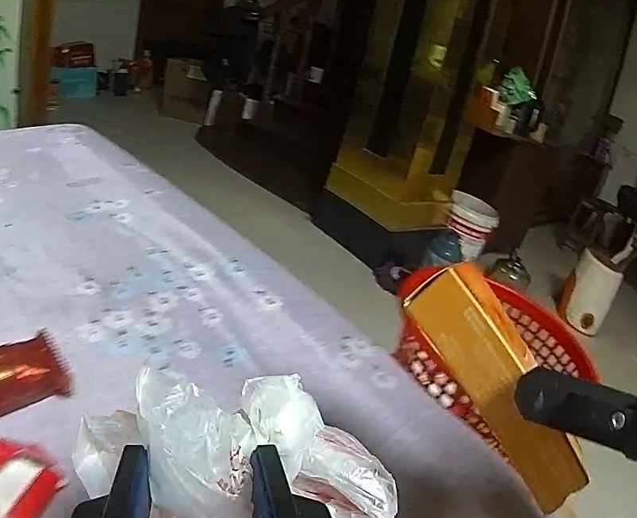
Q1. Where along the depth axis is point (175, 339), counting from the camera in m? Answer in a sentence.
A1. That's 0.32 m.

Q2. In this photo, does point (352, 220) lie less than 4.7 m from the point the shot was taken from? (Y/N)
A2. Y.

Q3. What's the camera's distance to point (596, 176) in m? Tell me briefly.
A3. Close to 4.30 m.

